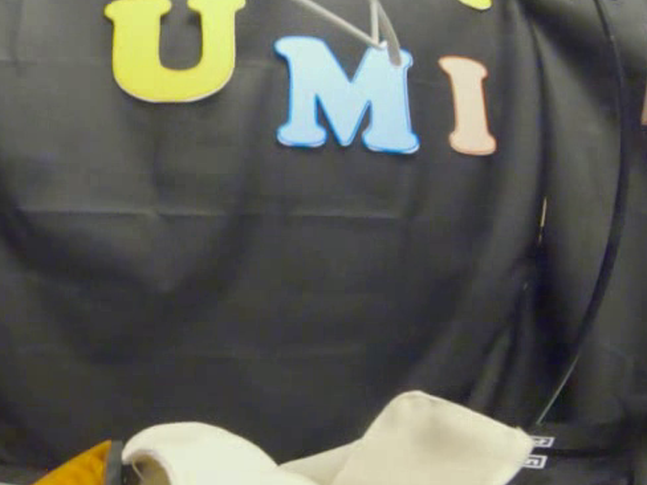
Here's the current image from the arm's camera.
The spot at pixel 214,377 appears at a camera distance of 914mm.
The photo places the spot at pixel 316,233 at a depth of 949mm.
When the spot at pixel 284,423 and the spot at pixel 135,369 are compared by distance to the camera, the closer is the spot at pixel 135,369.
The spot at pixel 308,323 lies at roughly 968mm from the camera.
